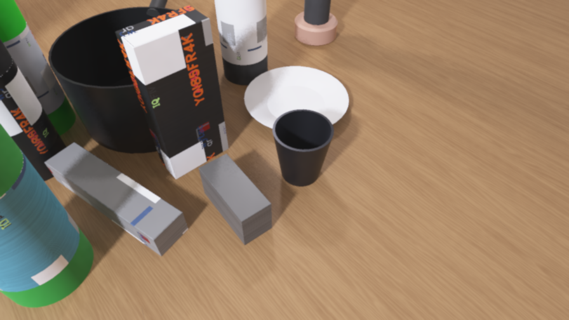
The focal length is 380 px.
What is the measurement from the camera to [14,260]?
0.32 m

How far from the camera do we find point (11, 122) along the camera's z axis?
418 mm

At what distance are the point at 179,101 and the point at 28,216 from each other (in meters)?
0.18

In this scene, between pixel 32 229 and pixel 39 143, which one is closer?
pixel 32 229

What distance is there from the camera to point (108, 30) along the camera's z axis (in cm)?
57.0

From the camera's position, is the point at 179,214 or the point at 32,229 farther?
the point at 179,214

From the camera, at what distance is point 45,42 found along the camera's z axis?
0.71 metres

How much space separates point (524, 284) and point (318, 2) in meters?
0.53

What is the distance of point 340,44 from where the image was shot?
0.71 metres

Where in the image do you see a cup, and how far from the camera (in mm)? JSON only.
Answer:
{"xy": [302, 137], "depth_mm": 494}

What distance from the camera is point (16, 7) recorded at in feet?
1.45

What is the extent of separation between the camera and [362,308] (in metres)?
0.38

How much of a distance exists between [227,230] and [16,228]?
0.21m

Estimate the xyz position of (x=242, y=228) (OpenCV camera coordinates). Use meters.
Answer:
(-0.045, 0.074, 0.403)

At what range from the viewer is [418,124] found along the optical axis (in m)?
0.57

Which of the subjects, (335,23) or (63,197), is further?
(335,23)

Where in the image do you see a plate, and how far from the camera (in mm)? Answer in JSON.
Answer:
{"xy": [295, 94], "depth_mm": 607}

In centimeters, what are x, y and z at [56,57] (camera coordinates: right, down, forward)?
(-30.1, -13.5, 49.5)

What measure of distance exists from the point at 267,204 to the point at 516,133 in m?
0.41

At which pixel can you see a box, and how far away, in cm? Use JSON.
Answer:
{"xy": [177, 86], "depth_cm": 40.7}
